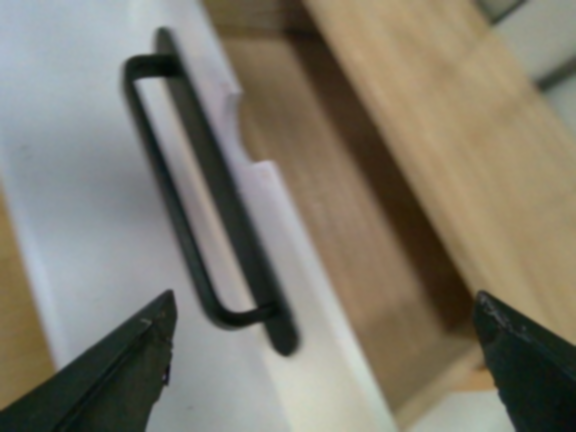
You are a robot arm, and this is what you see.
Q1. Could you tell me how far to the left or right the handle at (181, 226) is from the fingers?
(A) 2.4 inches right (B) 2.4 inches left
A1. (B) 2.4 inches left

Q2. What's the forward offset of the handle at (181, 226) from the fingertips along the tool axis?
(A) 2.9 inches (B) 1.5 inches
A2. (A) 2.9 inches

